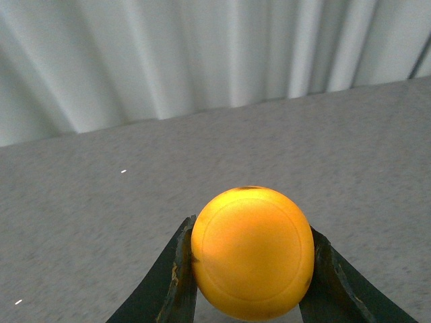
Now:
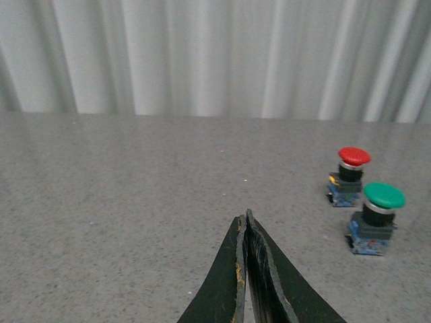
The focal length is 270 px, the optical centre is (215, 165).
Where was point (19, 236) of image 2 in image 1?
out of view
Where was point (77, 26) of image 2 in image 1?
out of view
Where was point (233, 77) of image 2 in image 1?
[104, 71]
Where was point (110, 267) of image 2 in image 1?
out of view
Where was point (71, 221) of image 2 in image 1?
out of view
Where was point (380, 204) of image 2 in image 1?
out of view
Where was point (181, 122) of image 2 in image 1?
[54, 144]
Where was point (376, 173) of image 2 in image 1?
hidden
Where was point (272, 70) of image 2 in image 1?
[153, 55]
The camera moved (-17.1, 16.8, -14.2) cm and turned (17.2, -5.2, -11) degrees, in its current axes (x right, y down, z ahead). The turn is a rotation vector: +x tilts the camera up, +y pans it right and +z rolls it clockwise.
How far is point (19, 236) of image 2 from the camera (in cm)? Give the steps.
Match in image 1: out of view, so can't triangulate
Depth ≈ 31.3 cm
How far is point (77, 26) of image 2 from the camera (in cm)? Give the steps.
Match in image 1: out of view, so can't triangulate
Depth ≈ 60.2 cm
